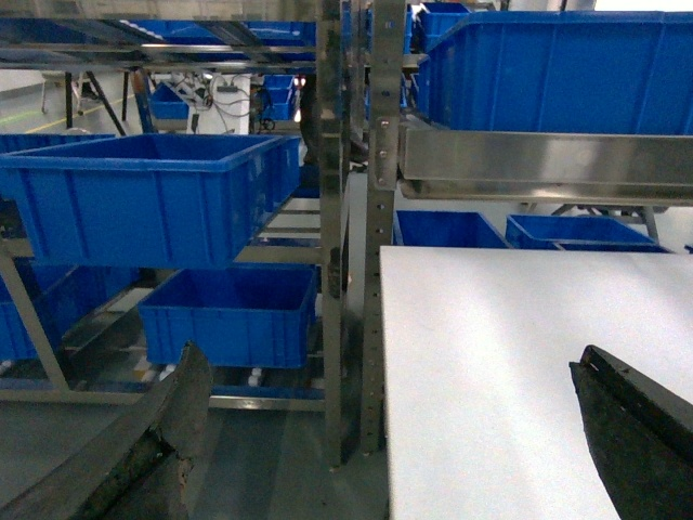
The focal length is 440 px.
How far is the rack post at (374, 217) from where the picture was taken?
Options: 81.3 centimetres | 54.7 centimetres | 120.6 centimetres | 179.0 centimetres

81.3 centimetres

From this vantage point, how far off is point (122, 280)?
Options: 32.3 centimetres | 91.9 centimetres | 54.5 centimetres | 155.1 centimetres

155.1 centimetres

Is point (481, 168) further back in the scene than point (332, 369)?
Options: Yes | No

No

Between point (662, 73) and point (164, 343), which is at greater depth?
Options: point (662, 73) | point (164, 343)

point (164, 343)

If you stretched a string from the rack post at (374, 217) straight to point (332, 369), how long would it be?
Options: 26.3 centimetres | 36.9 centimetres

36.9 centimetres

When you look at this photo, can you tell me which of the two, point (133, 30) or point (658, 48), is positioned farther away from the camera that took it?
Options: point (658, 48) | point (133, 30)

point (133, 30)

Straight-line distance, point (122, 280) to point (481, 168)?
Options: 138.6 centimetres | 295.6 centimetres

138.6 centimetres

